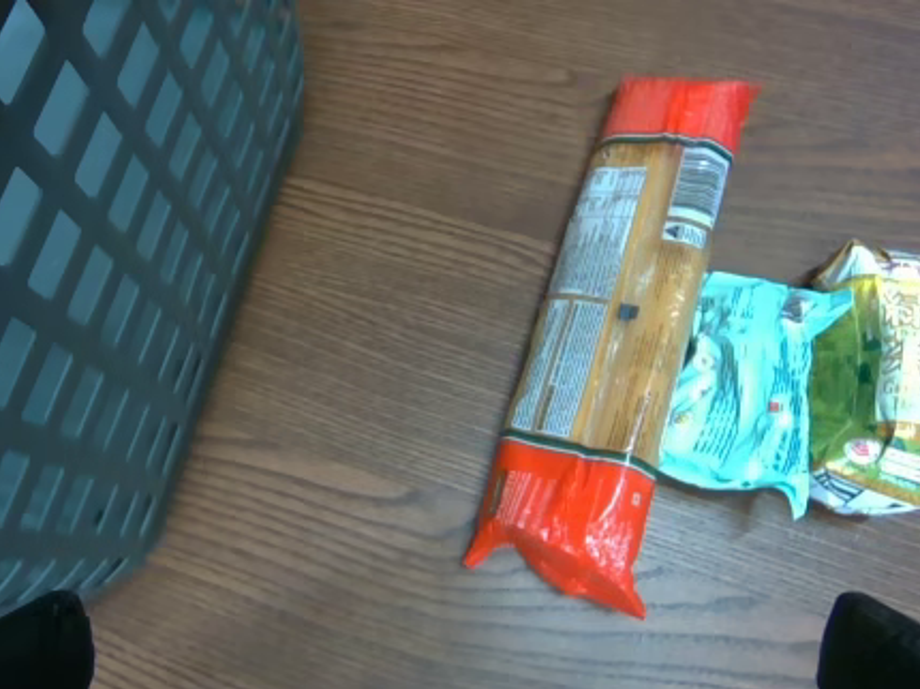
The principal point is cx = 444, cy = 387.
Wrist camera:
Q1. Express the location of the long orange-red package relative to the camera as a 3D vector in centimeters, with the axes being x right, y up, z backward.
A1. (6.0, -4.5, -33.0)

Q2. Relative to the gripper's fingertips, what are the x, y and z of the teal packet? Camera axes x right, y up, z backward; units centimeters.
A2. (14.2, 0.7, -24.4)

